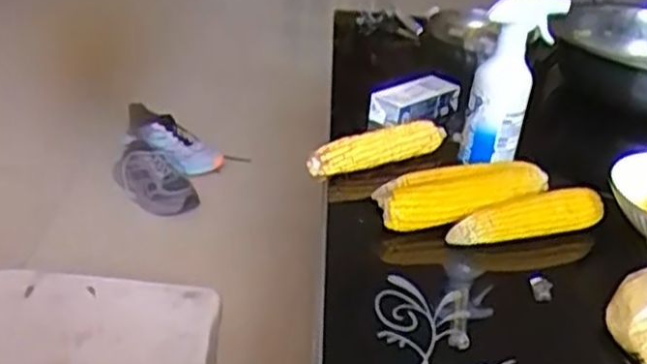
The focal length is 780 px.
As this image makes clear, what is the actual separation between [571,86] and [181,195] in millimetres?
841

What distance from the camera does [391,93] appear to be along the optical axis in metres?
1.113

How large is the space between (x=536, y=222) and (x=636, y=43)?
2.234 feet

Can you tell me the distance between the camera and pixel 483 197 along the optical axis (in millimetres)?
841

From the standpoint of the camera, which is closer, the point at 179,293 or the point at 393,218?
the point at 393,218

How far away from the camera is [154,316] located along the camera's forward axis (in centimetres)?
99.8

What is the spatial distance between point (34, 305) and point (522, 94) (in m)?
0.681

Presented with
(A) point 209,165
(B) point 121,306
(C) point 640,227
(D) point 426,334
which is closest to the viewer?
(D) point 426,334

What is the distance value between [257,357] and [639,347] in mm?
700

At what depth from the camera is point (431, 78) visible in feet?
3.773

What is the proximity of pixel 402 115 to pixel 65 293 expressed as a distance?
1.687 ft

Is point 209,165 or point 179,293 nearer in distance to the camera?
point 179,293

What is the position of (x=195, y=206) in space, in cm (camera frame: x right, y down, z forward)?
(-28.2, 5.4, 171.1)

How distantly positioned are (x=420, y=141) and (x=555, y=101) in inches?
14.86

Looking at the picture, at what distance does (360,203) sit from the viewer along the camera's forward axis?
3.133ft

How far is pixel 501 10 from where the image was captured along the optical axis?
879 millimetres

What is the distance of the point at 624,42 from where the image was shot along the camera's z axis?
1355 millimetres

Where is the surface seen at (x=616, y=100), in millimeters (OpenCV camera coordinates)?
(449, -125, 1211)

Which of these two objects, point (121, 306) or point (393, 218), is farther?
point (121, 306)

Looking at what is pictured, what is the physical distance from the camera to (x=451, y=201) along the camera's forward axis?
829 mm

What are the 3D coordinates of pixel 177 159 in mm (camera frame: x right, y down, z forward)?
(-334, -52, 1770)

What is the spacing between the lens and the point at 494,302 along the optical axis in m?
1.063

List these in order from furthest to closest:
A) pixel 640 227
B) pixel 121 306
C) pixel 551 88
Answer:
pixel 551 88 → pixel 121 306 → pixel 640 227
